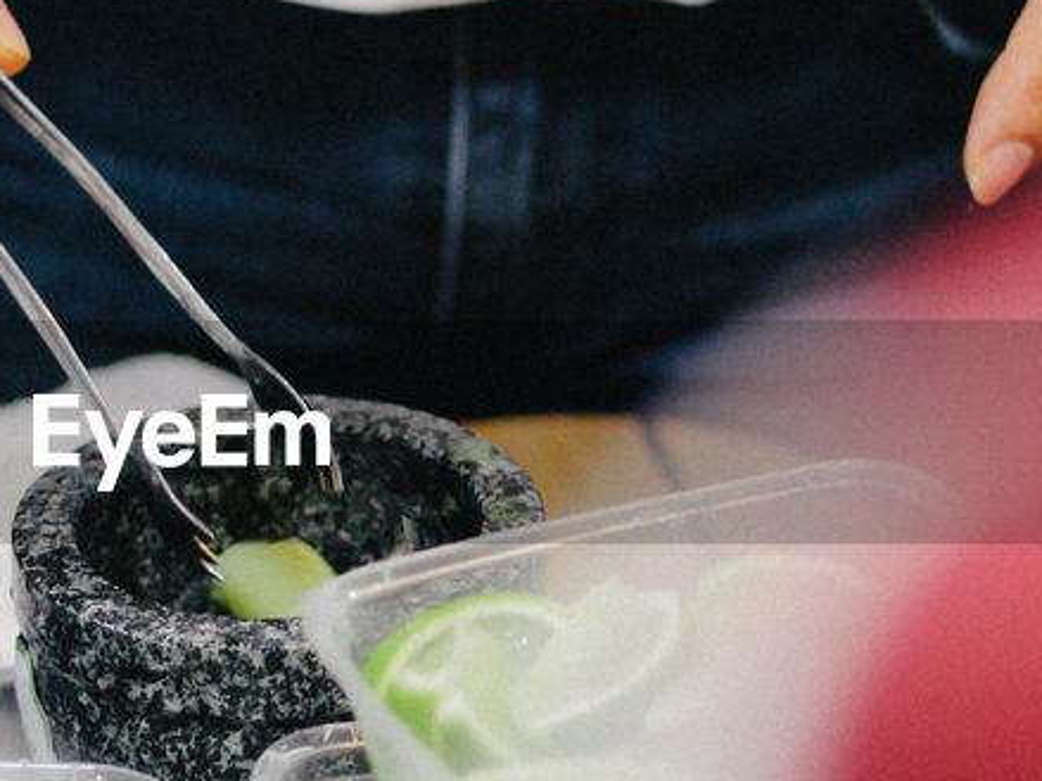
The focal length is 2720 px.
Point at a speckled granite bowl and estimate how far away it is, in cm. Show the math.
Position in the image: (167, 630)
Edges: (27, 715), (483, 440)
Span in pixels = √((483 - 27)² + (715 - 440)²) = 533 px
Actual span ≈ 10.2 cm
Distance = focal length · actual span / span in pixels = 2720 · 10.2 / 533 = 52.1 cm
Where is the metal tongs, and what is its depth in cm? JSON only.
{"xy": [122, 219], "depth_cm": 56.9}
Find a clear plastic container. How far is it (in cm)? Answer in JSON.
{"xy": [587, 753], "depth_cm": 43.5}
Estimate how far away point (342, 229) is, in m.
0.77
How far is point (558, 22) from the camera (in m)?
0.76
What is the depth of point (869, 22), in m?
0.79
